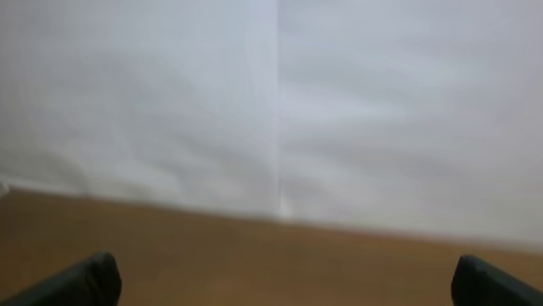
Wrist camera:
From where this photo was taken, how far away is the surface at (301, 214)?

71.9cm

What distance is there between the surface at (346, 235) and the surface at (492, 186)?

27.5cm

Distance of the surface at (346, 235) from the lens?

67.5cm

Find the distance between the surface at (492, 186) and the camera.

58.1cm

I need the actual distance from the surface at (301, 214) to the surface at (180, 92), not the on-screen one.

35.7cm

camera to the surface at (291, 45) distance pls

61.9cm

